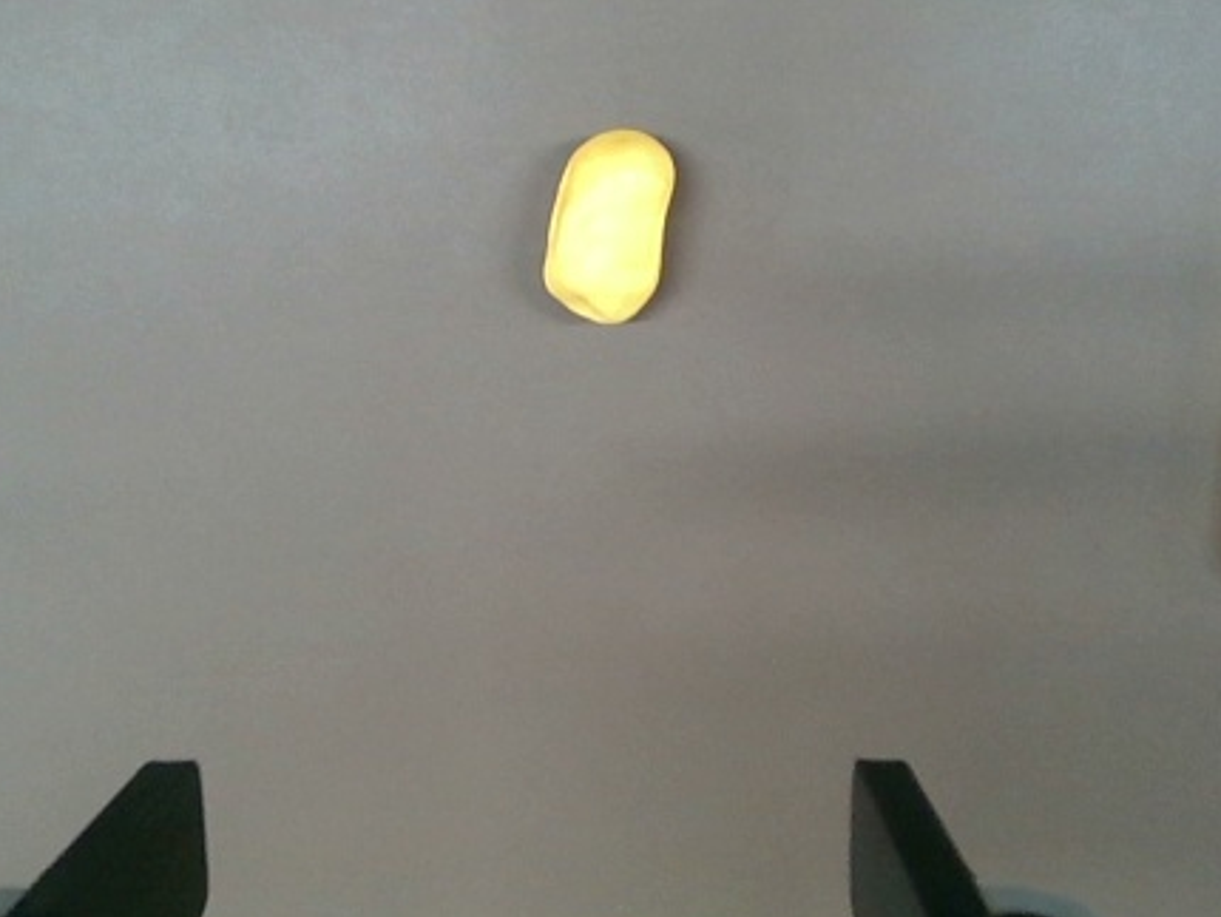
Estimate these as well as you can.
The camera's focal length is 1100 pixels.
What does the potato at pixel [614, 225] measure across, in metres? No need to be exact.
Just about 0.06 metres.

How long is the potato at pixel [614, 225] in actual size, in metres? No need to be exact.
Best guess, 0.09 metres.

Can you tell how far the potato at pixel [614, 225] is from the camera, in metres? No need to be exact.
It's about 0.52 metres away.

